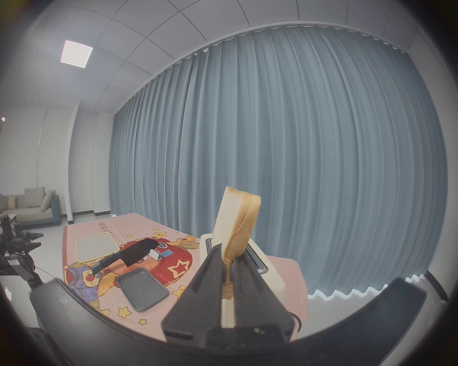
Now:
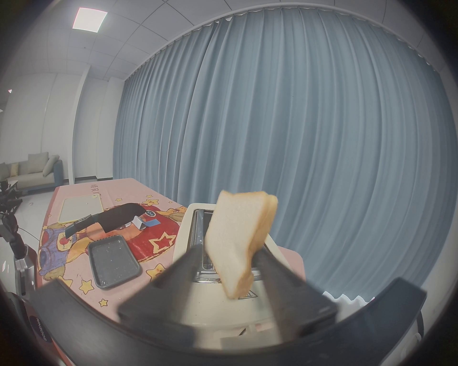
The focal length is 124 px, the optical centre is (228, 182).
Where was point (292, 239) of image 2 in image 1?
[293, 249]
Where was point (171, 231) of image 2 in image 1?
[184, 258]
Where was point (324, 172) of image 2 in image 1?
[309, 183]
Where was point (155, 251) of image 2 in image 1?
[175, 276]
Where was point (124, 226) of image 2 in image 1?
[142, 259]
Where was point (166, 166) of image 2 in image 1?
[165, 197]
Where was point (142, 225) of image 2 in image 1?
[159, 256]
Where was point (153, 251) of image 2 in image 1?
[173, 276]
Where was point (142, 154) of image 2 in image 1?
[139, 186]
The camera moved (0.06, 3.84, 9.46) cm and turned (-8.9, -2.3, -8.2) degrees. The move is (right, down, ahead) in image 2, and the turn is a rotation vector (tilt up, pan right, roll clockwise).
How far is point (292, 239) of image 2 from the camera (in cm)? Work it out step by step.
Match in image 1: (293, 249)
Lens distortion: too large to triangulate
Depth by eye ≈ 83.6 cm
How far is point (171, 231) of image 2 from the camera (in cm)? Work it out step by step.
Match in image 1: (184, 258)
Lens distortion: too large to triangulate
Depth by eye ≈ 37.4 cm
